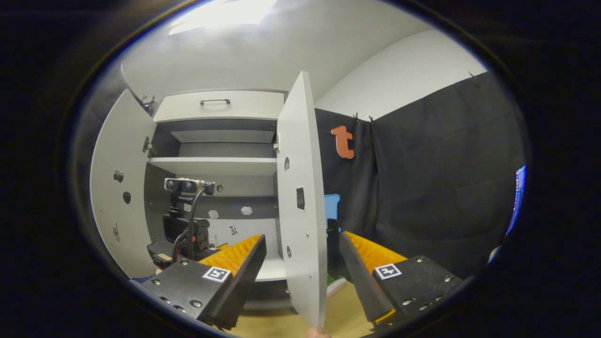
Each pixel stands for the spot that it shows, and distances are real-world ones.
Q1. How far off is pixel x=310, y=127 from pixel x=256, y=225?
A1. 0.595m

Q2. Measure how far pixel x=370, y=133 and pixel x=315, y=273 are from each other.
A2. 1.193m

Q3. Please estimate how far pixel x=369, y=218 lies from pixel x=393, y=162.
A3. 0.487m

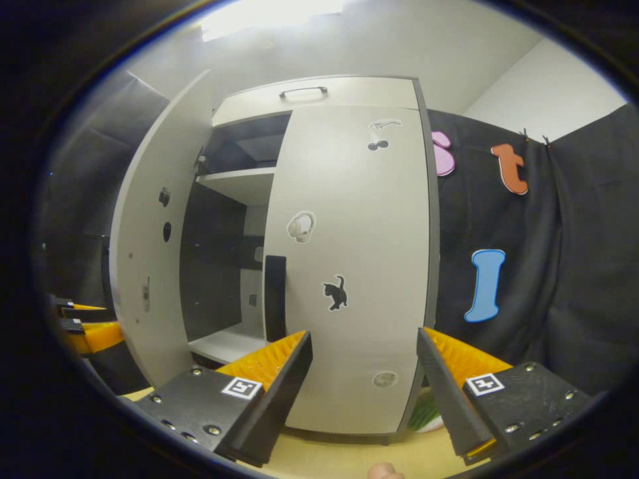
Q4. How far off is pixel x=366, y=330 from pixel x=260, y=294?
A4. 0.410m

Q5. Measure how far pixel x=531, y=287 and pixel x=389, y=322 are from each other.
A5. 0.734m

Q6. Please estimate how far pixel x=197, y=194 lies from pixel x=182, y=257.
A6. 0.165m

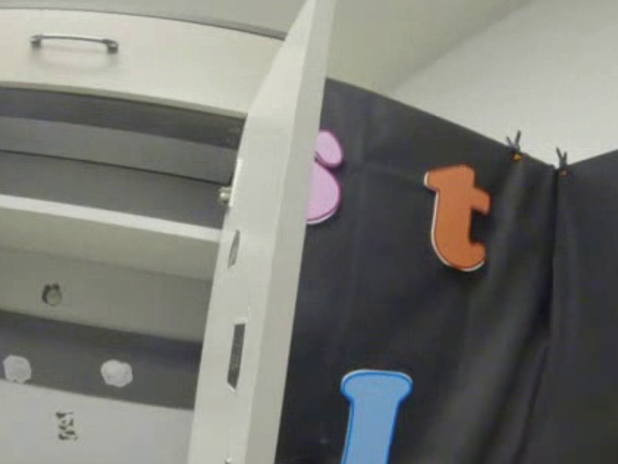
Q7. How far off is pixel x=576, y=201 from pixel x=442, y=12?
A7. 1.282m

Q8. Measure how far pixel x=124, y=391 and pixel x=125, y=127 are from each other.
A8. 0.437m

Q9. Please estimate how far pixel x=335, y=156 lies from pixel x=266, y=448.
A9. 0.816m

